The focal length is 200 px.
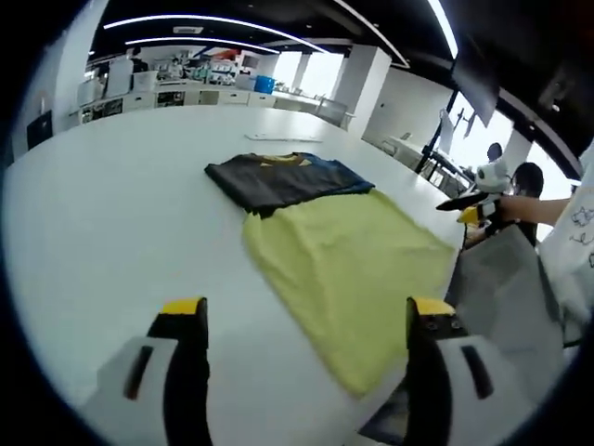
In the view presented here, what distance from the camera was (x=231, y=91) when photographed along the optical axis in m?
1.92

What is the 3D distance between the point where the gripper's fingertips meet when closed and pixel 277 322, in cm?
6.1

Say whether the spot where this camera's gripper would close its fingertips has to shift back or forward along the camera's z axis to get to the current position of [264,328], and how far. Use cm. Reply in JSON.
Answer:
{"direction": "forward", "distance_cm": 2.6}

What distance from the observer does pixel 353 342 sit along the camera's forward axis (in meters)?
0.16

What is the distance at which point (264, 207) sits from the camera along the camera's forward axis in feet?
0.87

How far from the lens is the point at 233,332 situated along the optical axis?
5.46 inches

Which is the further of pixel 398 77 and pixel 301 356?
pixel 398 77

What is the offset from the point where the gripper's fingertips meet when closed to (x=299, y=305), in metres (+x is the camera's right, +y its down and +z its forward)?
(-0.003, 0.035, 0.055)

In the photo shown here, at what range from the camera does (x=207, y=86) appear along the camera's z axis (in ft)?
6.64

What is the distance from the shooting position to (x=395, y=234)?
13.08 inches

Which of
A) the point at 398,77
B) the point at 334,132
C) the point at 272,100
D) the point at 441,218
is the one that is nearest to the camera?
the point at 441,218

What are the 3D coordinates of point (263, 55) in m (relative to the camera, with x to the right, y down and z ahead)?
(-1.603, -6.147, 5.386)

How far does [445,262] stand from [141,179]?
1.921 feet

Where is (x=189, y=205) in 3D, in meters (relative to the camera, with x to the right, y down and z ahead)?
(-0.162, -0.017, 0.240)

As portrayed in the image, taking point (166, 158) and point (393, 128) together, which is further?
point (393, 128)

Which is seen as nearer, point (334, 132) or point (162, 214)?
point (162, 214)

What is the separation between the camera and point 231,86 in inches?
94.34

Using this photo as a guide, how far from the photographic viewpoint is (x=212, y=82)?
4.20 m

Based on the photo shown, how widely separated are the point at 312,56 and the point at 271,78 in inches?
172.17

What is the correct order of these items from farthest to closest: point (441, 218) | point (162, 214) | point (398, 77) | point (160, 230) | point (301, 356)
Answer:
point (398, 77), point (441, 218), point (162, 214), point (160, 230), point (301, 356)

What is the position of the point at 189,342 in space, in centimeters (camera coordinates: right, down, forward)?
(-5.1, 5.5, 6.2)

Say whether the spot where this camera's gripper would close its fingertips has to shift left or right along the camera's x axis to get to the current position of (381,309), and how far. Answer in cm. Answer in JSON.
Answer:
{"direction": "right", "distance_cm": 9.1}

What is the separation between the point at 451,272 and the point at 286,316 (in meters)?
0.33

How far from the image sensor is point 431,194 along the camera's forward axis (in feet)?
2.11

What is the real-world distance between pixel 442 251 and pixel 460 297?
0.12 metres

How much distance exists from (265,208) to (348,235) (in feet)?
0.42

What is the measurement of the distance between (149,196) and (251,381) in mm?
276
